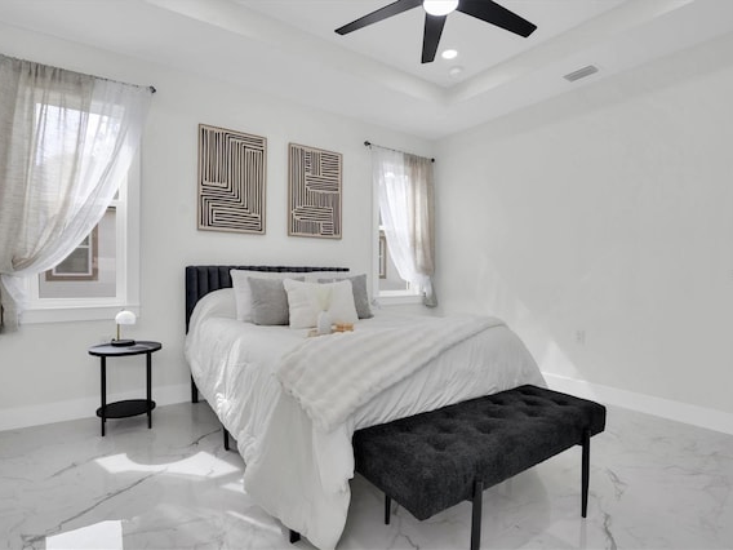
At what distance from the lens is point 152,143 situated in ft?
10.8

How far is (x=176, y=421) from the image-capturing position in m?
2.99

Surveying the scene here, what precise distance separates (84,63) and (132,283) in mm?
1597

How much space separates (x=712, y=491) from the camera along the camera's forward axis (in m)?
2.11

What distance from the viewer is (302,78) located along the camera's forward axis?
353 centimetres

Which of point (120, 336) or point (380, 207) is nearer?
point (120, 336)

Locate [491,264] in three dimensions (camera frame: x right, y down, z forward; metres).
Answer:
(1.33, -0.12, 4.54)

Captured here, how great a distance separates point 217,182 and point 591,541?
3400mm

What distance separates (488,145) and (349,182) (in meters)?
1.55

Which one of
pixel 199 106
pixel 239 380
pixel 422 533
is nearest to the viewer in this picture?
pixel 422 533

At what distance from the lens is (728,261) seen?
2945mm

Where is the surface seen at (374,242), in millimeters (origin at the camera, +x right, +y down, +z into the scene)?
(92, -361, 4673)

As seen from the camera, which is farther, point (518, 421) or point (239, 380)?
point (239, 380)

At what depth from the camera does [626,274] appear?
3468 millimetres

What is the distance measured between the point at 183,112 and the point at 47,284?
5.42 feet

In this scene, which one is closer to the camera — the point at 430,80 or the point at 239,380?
the point at 239,380

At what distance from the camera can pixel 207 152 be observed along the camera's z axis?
138 inches

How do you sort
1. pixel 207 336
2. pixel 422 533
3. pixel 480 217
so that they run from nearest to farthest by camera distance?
1. pixel 422 533
2. pixel 207 336
3. pixel 480 217

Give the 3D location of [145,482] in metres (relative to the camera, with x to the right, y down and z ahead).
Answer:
(-1.11, 1.04, 2.12)

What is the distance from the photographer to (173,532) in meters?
1.72

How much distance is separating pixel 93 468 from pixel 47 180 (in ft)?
6.15

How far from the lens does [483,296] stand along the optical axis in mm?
4605

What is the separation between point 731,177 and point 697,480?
6.70 feet
